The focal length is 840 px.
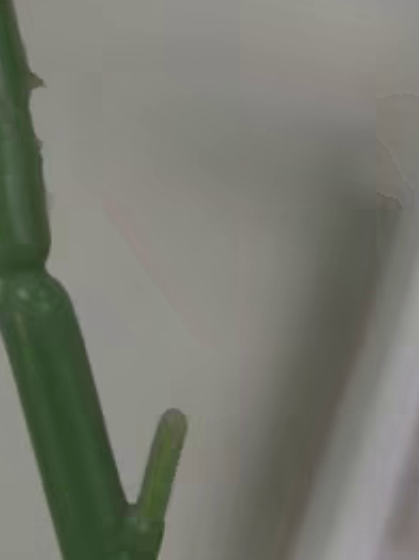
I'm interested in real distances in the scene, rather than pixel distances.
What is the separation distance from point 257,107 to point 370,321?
0.071 metres

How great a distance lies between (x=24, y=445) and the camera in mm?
243

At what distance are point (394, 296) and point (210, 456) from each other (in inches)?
2.78

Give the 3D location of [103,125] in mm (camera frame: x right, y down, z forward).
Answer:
(-31, -46, 253)

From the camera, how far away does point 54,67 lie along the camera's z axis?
255 millimetres

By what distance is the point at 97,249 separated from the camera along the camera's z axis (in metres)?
0.249

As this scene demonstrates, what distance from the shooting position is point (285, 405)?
0.244 metres

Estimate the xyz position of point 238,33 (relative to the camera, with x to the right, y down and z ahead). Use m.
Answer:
(0.008, -0.073, 0.255)

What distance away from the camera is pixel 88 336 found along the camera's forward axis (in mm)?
246

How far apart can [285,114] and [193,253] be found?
4.9 centimetres

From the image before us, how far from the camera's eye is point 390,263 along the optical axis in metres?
0.248

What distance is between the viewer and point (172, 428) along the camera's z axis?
242 mm

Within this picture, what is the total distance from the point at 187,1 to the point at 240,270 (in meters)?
0.082

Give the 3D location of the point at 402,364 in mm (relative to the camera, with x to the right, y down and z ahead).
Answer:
(55, 24, 241)

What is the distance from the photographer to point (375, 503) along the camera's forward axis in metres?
0.236

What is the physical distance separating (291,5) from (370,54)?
0.090 ft

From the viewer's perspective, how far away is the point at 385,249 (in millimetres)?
249
